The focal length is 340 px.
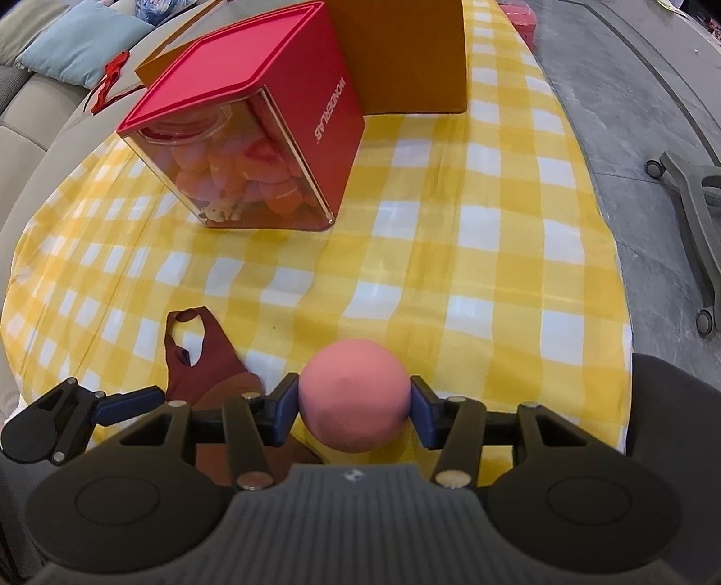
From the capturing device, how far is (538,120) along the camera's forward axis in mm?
212

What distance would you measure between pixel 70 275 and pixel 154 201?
14.3cm

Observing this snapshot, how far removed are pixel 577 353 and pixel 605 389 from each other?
0.086 feet

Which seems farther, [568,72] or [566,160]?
[568,72]

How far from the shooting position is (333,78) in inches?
7.15

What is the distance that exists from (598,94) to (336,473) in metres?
1.197

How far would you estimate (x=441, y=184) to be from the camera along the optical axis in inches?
8.16

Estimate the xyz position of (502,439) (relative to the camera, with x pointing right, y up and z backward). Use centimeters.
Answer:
(4.6, -4.3, -9.4)

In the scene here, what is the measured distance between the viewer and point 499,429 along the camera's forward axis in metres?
0.093

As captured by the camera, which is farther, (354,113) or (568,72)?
(568,72)

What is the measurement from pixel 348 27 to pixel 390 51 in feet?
0.113

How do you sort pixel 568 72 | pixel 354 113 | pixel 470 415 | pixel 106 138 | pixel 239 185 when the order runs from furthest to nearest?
pixel 568 72
pixel 106 138
pixel 354 113
pixel 239 185
pixel 470 415

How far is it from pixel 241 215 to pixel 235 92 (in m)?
0.108

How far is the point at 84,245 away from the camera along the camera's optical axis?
29.3cm

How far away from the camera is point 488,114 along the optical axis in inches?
8.82

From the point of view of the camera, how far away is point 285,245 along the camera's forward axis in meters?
0.218

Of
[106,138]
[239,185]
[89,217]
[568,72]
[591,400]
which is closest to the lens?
[591,400]

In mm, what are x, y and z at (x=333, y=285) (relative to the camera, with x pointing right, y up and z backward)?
(-13, 10, -198)

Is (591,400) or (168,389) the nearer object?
(591,400)

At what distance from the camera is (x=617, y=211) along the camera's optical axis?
1.845 feet

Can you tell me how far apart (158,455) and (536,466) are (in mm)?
86

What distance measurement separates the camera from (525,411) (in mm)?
91

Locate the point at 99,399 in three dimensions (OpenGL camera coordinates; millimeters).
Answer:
(-158, -59, -157)
